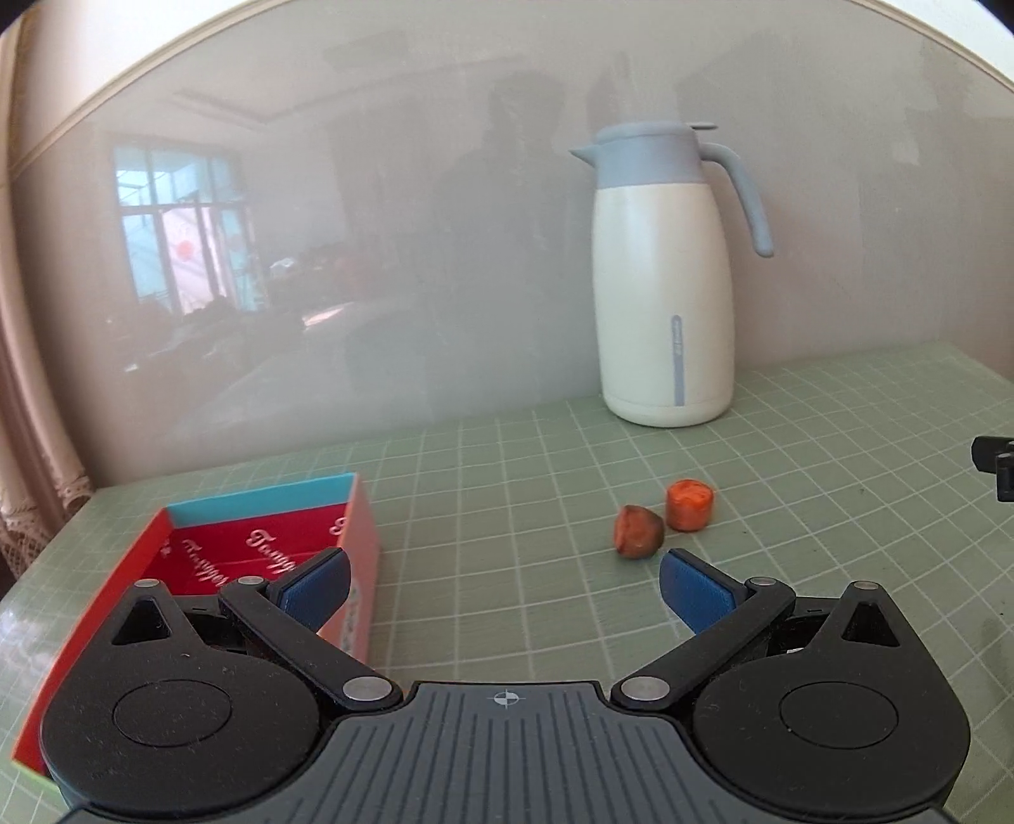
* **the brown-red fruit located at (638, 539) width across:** 0.029 meters
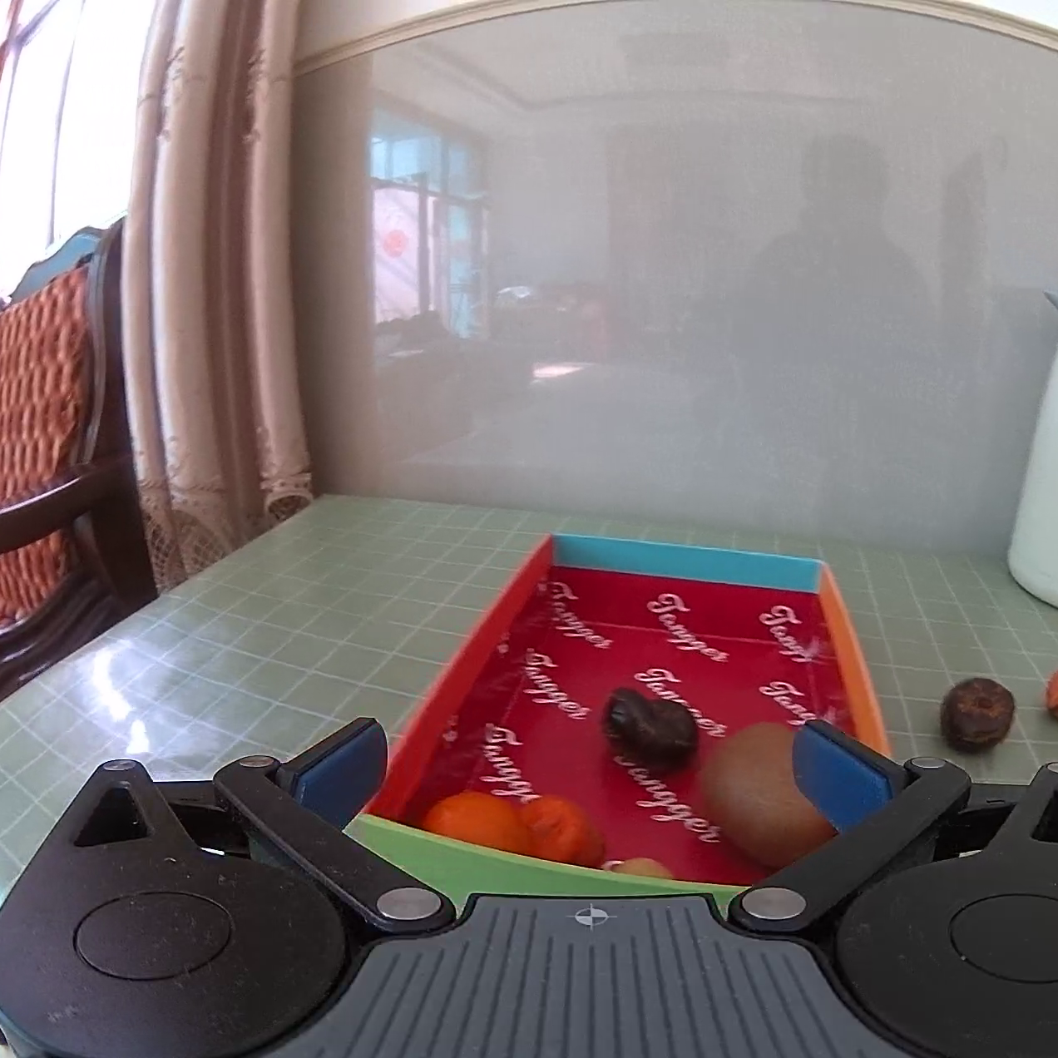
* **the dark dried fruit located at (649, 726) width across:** 0.043 meters
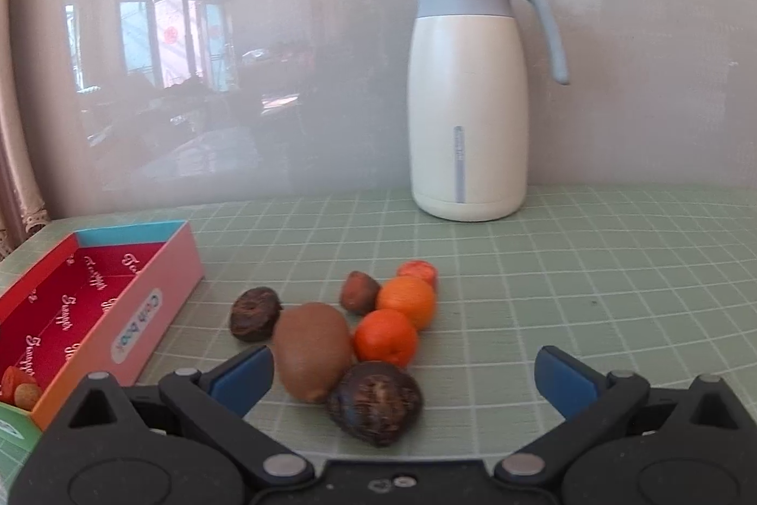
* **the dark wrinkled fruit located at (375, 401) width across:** 0.044 meters
